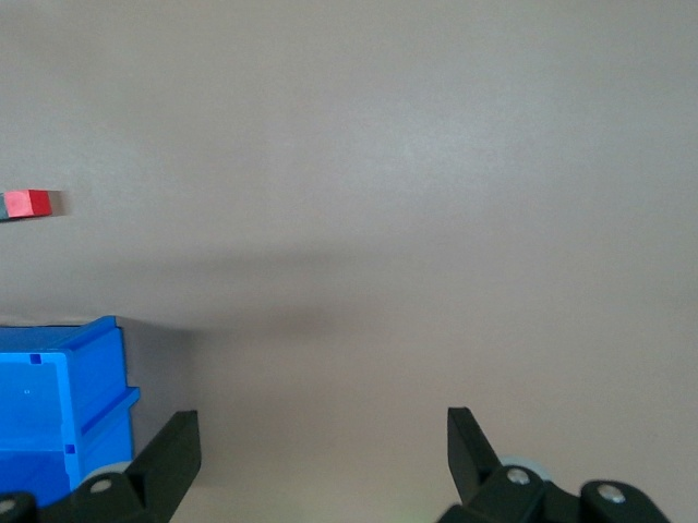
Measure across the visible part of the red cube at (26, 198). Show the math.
True size ≈ 3.7 cm
Edge pixels: (26, 189), (28, 216)
Size in the image = √((28 - 26)² + (216 - 189)²) = 27 px
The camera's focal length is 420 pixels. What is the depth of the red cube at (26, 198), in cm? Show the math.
Depth = focal length × true size / size in the image = 420 × 3.7 / 27 = 57.6 cm
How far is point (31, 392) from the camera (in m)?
0.652
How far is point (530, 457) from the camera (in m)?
0.654
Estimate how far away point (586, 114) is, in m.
0.566
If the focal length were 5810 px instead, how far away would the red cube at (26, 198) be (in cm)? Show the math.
Depth = focal length × true size / size in the image = 5810 × 3.7 / 27 = 796.2 cm
